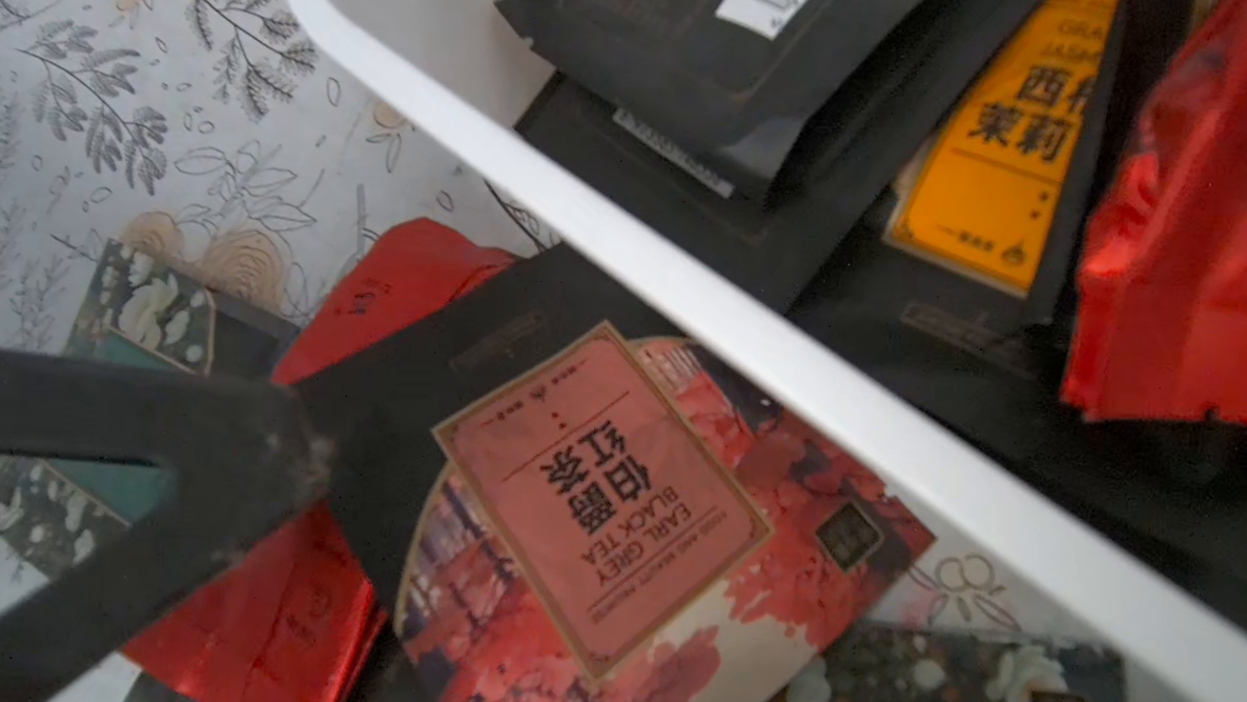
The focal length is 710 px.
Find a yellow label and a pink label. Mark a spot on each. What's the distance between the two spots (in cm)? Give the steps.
Yellow label: at (977, 211), depth ~ 10.4 cm
Pink label: at (627, 517), depth ~ 11.7 cm
Difference across the image ~ 6.9 cm
Depth difference = 11.7 - 10.4 = 1.3 cm
Straight-line distance = sqrt(difference across the image**2 + depth difference**2) = sqrt(6.9**2 + 1.3**2) = 7.0 cm
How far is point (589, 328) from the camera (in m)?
0.136
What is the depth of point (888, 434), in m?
0.063
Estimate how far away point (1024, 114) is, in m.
0.103
